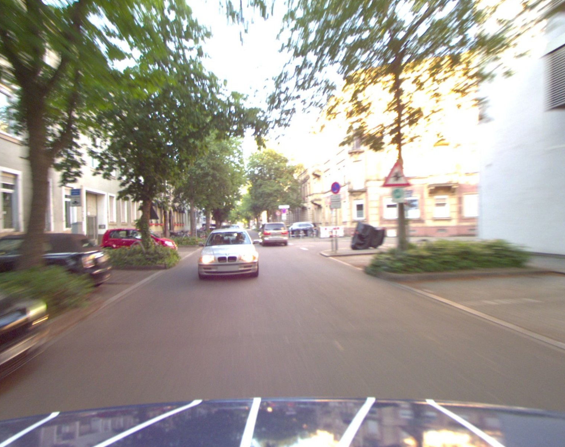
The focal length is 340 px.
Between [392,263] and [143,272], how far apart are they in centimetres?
827

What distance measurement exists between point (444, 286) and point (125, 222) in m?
25.0

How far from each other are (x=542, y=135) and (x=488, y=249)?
212 inches

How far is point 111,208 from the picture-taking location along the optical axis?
2406 cm

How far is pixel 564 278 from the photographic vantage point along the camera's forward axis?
8949 mm

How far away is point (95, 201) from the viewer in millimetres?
22436

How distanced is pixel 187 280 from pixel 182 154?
19.7ft

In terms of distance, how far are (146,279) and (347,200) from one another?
25.1 meters

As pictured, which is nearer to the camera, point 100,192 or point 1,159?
point 1,159

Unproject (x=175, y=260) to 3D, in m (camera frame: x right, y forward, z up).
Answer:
(-4.45, 13.43, -1.53)

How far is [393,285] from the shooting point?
29.6ft

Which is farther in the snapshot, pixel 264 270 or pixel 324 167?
pixel 324 167

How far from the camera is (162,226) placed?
39278 millimetres

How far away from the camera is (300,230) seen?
111ft

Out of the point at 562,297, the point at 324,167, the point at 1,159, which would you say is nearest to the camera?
the point at 562,297

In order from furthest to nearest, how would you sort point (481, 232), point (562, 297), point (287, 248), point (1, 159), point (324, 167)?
point (324, 167) → point (287, 248) → point (481, 232) → point (1, 159) → point (562, 297)

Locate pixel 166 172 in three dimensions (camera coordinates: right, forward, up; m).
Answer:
(-4.71, 13.12, 2.03)

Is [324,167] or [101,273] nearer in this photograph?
[101,273]

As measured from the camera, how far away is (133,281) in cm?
986

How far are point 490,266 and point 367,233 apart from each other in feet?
28.8

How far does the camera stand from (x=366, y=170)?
102 ft

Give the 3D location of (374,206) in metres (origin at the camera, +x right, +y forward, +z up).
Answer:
(7.98, 30.73, 1.50)

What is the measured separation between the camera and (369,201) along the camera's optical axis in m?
30.9
